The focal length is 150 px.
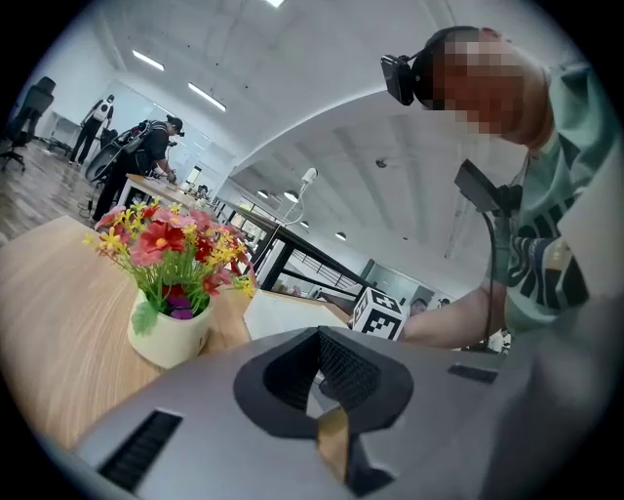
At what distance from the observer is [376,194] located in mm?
4112

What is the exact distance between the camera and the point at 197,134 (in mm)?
2787

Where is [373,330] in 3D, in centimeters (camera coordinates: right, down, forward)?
(9.0, 11.6, 19.2)

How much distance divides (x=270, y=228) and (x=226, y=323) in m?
0.64

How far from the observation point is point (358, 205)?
5.36m

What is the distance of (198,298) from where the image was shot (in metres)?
0.14

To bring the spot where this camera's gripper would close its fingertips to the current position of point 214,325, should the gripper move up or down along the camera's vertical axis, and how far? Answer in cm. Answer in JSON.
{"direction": "down", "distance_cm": 8.4}

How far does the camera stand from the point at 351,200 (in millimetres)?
5296

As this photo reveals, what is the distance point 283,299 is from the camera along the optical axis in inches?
13.89

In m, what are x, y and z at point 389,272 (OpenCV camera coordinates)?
(3.355, 0.913, 5.955)

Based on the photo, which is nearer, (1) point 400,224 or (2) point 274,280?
(2) point 274,280

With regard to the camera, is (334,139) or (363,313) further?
(334,139)

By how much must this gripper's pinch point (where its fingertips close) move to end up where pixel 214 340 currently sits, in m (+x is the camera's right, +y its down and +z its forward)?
(-0.173, 0.094, 0.085)

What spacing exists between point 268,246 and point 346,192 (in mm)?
4884

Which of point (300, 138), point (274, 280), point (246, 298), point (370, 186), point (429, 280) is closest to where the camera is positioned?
point (246, 298)

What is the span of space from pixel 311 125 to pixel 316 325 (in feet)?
5.94

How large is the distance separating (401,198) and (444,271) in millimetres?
3415

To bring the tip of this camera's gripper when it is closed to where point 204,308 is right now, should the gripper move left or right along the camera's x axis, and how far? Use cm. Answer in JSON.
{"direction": "left", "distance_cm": 14.7}

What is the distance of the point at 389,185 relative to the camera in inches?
133.68

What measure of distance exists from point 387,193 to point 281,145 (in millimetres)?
3196

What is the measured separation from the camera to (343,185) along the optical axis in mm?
4598

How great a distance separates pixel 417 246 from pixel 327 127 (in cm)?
570.1

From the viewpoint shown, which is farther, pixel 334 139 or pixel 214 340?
pixel 334 139

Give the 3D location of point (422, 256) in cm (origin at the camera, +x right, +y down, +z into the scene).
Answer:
(428.4, 16.4, 493.9)

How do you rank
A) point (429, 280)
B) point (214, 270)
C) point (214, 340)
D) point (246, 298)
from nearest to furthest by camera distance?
point (214, 270) < point (214, 340) < point (246, 298) < point (429, 280)

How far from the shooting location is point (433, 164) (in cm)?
205.5

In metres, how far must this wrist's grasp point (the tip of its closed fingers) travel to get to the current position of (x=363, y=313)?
0.12
